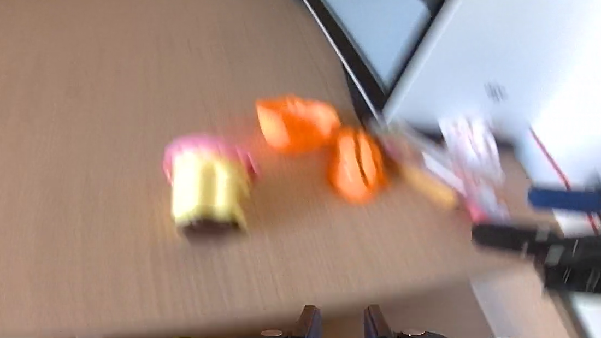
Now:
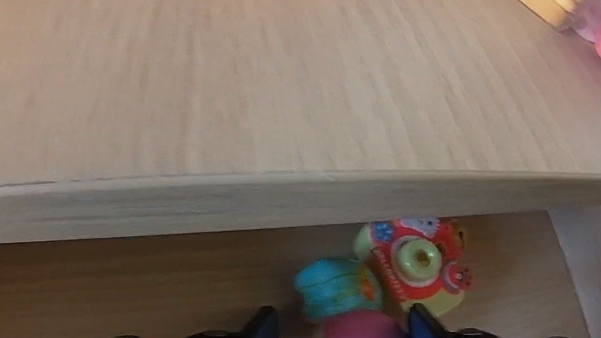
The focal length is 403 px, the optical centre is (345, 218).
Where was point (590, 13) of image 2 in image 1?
[470, 209]
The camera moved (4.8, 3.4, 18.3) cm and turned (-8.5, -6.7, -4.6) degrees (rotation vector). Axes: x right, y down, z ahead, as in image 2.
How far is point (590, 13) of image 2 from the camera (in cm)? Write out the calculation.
Same point in image 1: (470, 209)
Lens distortion: too large to triangulate
Estimated depth ≈ 11.6 cm
